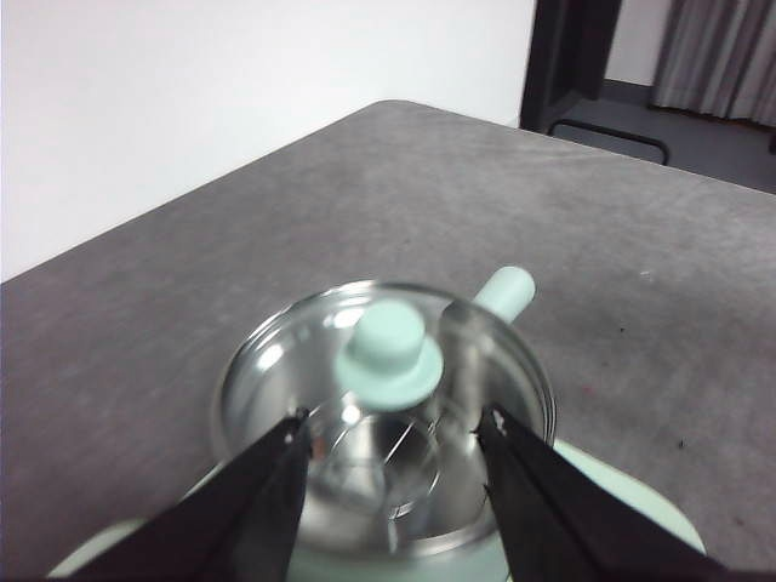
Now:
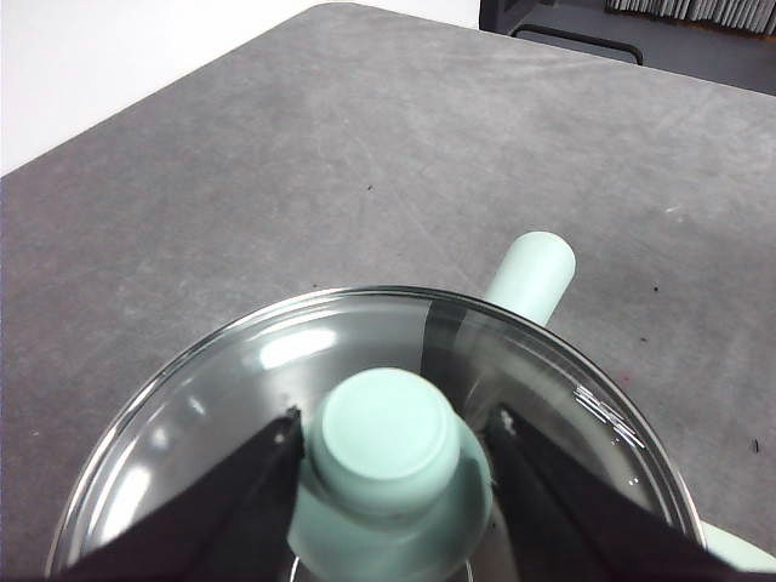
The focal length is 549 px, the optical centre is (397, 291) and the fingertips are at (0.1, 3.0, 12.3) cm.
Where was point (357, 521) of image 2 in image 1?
[373, 370]
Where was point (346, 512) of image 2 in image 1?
[367, 363]
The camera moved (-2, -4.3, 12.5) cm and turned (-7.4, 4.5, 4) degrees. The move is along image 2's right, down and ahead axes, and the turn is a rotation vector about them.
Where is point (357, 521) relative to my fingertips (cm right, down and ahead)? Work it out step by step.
In image 1: (373, 370)
Lens distortion: small
With the camera's turn undone = (373, 370) rotated by (7.4, -4.5, -4) degrees = (333, 302)
Shift in y = 302 - 521 = -219 px
Pixels from centre = 302 - 291 = 11 px
Depth = (focal length · move down - pixels from centre · move ahead) / shift = (549 · (-4.3) - 11 · 12.5) / (-219) = (-2360.7 - 137.5) / (-219) = -2498.2 / (-219) = 11.4 cm
Right of the camera = (x - centre x) · depth / focal length = (357 - 397) · 11.4 / 549 = -0.8 cm
Down from the camera = (y - centre y) · depth / focal length = (521 - 291) · 11.4 / 549 = 4.8 cm
From the fingertips = (right, down, depth) - fingertips = (-0.8, 4.8, 11.4) - (0.1, 3.0, 12.3) = (-0.9, 1.8, -0.9) cm
Between the fingers? maybe
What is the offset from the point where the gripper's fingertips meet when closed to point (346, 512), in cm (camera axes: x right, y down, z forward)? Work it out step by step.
In image 1: (367, 363)
Lens distortion: small
With the camera's turn undone = (367, 363) rotated by (7.4, -4.5, -4) degrees = (327, 295)
Shift in y = 295 - 512 = -217 px
Pixels from centre = 295 - 291 = 4 px
Depth = (focal length · move down - pixels from centre · move ahead) / shift = (549 · (-4.3) - 4 · 12.5) / (-217) = (-2360.7 - 50) / (-217) = -2410.7 / (-217) = 11.1 cm
Right of the camera = (x - centre x) · depth / focal length = (346 - 397) · 11.1 / 549 = -1.0 cm
Down from the camera = (y - centre y) · depth / focal length = (512 - 291) · 11.1 / 549 = 4.5 cm
From the fingertips = (right, down, depth) - fingertips = (-1.0, 4.5, 11.1) - (0.1, 3.0, 12.3) = (-1.1, 1.5, -1.2) cm
Between the fingers? yes
